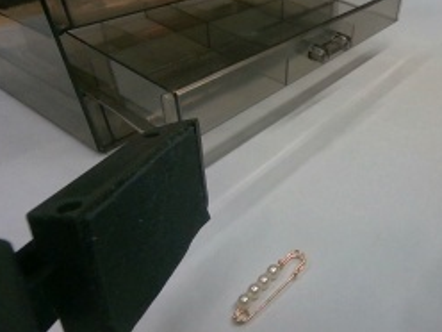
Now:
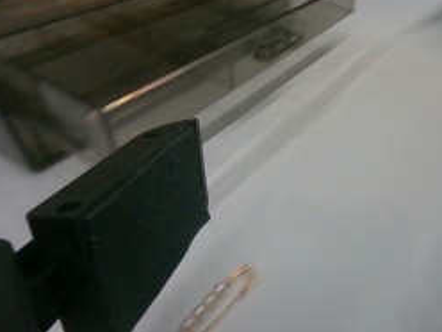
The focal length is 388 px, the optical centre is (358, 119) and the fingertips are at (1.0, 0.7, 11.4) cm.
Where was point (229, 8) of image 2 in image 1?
[280, 11]
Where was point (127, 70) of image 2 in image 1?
[185, 64]
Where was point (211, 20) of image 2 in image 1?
[263, 22]
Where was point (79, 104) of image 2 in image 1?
[153, 87]
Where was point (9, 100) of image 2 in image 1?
[87, 83]
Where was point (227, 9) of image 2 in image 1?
[278, 13]
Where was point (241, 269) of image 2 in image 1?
[292, 254]
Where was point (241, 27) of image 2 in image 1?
[292, 29]
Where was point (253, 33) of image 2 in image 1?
[308, 33]
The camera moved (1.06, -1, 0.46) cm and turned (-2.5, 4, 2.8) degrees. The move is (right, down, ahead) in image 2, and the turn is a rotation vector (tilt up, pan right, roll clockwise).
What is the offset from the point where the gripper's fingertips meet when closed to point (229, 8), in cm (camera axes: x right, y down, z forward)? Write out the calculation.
Same point in image 1: (280, 11)
Lens distortion: small, but the parallax is too slight for a reliable depth
Depth ~ 28.5 cm
Right of the camera ~ -9.6 cm
Down from the camera ~ -8.3 cm
Offset = (right, down, depth) - fingertips = (-9.6, -8.3, 28.5) - (1.0, 0.7, 11.4) = (-10.6, -9.0, 17.1) cm
Would closing now pinch that exact spot? no
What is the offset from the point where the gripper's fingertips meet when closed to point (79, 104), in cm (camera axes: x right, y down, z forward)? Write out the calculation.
Same point in image 1: (153, 87)
Lens distortion: small
With the camera's turn undone = (153, 87) rotated by (2.5, -4, -2.8) degrees = (114, 79)
Parallax in x = 114 - 79 = 35 px
Pixels from centre = 114 - 358 = -244 px
Depth = (focal length * move right - pixels from centre * move ahead) / parallax = (388 * 1.06 - (-244) * 0.46) / 35 = (411.28 - (-112.24)) / 35 = 523.52 / 35 = 15.0 cm
Right of the camera = (x - centre x) * depth / focal length = (79 - 358) * 15.0 / 388 = -10.8 cm
Down from the camera = (y - centre y) * depth / focal length = (104 - 119) * 15.0 / 388 = -0.6 cm
Offset = (right, down, depth) - fingertips = (-10.8, -0.6, 15.0) - (1.0, 0.7, 11.4) = (-11.8, -1.3, 3.6) cm
Would closing now pinch that exact spot? no
